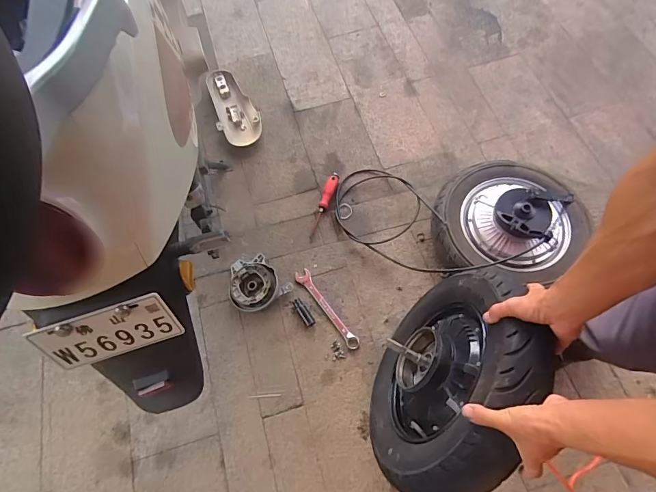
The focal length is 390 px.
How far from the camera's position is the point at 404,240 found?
101.6 cm

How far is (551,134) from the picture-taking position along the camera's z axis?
113.9 cm

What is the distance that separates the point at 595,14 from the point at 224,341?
1.607 metres

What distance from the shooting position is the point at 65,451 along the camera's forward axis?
2.806 ft

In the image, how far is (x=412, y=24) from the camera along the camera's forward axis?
4.290ft

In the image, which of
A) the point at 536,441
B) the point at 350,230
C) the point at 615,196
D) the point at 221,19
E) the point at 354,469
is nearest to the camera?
the point at 615,196

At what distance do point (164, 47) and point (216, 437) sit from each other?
30.49 inches

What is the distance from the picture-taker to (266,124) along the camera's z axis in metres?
1.162

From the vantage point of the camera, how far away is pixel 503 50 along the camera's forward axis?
4.167 ft

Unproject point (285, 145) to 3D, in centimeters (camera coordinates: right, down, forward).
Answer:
(-12.5, -29.7, 114.5)

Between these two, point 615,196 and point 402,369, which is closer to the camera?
point 615,196

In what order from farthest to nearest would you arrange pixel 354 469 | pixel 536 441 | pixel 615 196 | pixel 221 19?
pixel 221 19 > pixel 354 469 > pixel 536 441 > pixel 615 196

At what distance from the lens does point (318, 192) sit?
1085 millimetres

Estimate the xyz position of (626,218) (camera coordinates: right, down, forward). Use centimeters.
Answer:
(29.2, -2.7, 37.6)

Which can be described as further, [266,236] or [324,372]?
[266,236]

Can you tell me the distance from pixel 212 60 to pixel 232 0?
0.282 metres

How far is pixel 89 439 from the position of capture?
0.861m

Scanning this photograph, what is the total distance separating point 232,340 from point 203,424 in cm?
19.1

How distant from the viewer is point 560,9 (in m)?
1.332

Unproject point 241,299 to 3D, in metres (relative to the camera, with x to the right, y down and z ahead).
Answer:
(-0.210, 0.130, 0.934)

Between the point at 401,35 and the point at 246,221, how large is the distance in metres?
0.829

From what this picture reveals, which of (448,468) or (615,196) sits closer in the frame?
(615,196)

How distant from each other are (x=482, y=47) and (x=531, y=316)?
107.7 cm
